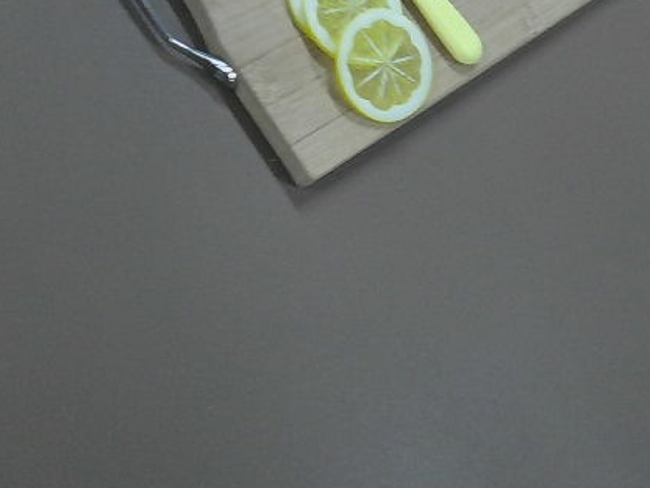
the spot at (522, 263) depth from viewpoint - 42.5 cm
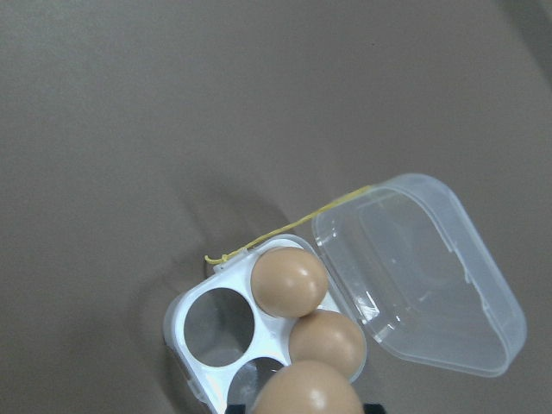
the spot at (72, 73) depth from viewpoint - 24.9 cm
